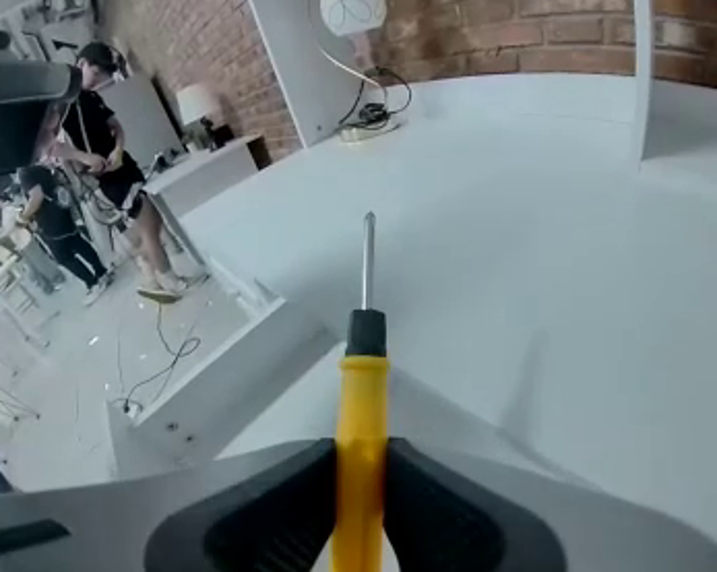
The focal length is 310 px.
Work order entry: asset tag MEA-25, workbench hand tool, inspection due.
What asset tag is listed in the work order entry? The asset tag listed is MEA-25.
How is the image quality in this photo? The picture is somewhat soft and has muted colours, with a bent, wide-angle look.
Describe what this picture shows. A gripper holds a yellow and black screwdriver over a white surface, with a brick wall, lamps and people standing in the background.
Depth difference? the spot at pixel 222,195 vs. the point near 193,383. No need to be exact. about 35 cm
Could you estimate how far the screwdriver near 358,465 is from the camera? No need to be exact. about 10 cm
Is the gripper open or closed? The gripper is closed around the handle of a tool.
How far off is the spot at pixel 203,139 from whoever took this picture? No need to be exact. about 169 cm
